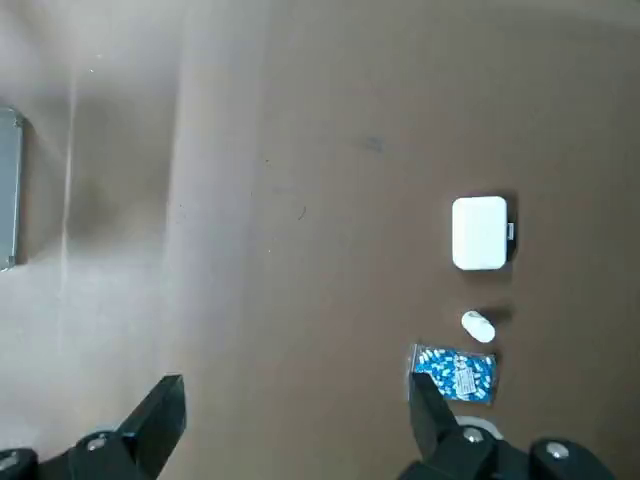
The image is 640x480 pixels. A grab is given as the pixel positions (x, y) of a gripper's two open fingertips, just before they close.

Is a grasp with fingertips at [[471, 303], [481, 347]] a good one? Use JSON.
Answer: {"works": true}

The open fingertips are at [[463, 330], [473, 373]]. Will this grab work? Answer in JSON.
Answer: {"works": false, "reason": "slips"}

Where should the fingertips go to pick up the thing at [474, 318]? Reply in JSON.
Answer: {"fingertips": [[464, 337], [488, 313]]}

